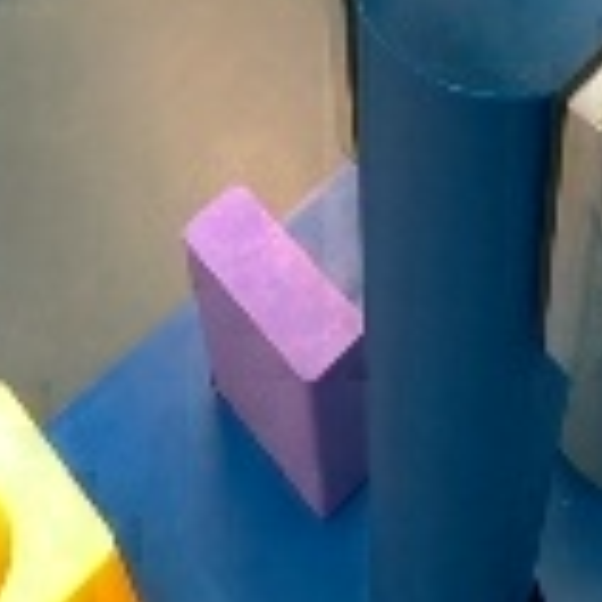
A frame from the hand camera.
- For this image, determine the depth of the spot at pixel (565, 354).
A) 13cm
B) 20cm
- A
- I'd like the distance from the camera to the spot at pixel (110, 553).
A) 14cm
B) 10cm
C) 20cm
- C
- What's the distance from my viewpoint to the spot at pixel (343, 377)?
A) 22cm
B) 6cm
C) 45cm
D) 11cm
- A
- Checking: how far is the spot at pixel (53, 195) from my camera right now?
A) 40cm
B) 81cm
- A
